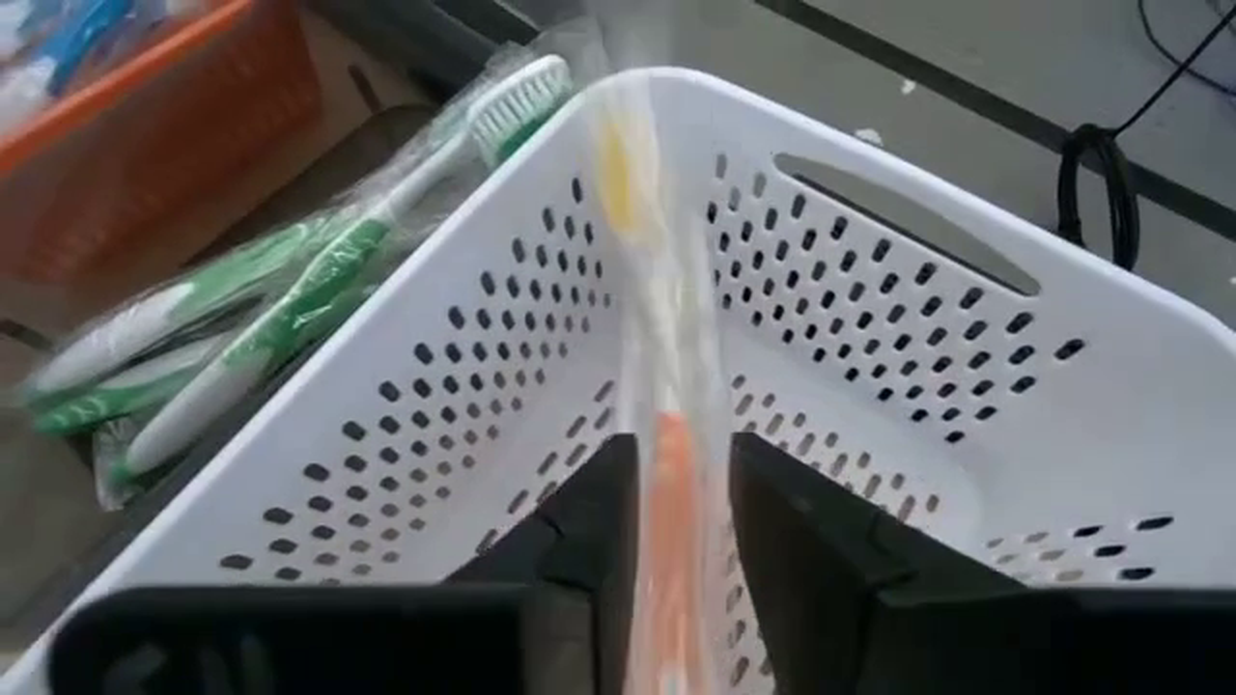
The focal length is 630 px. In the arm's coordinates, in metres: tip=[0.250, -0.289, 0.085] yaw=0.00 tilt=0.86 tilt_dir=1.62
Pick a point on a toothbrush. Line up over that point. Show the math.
Toothbrush: pixel (526, 97)
Where the gripper would land: (677, 513)
Offset right in the image: about -0.034 m
Offset up in the image: about 0.094 m
Image right, in the arm's axes = (cos(yaw), sin(yaw)) = (cos(0.00), sin(0.00)) = (1.000, 0.000)
Image up, in the arm's axes = (-sin(yaw), cos(yaw)) = (0.000, 1.000)
Move = offset right * image right + offset up * image up = -0.034 * (1.000, 0.000) + 0.094 * (0.000, 1.000) = (-0.034, 0.094) m
Target = tip + move = (0.250, -0.289) + (-0.034, 0.094) = (0.216, -0.195) m
Distance to move = sqrt((-0.034)^2 + 0.094^2) = 0.100 m
Lined up already (within 0.02 m)? 0.100 >= 0.02, so no
